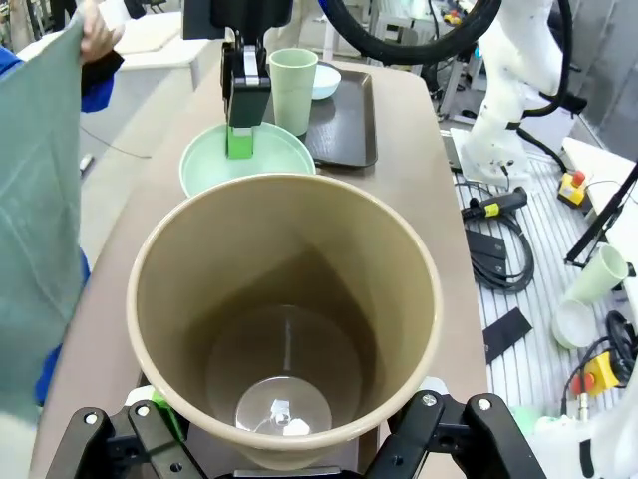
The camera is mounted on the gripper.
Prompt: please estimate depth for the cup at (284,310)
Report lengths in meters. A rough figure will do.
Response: 0.18 m.

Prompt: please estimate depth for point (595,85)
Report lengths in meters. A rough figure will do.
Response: 2.57 m.

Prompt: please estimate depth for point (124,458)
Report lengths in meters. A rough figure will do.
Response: 0.09 m.

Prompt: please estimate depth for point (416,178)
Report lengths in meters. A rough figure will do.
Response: 0.66 m.

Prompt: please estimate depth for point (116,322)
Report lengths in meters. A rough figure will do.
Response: 0.45 m.

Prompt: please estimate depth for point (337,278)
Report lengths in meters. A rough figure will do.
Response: 0.16 m.

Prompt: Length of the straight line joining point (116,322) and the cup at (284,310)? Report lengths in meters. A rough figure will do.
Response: 0.38 m.

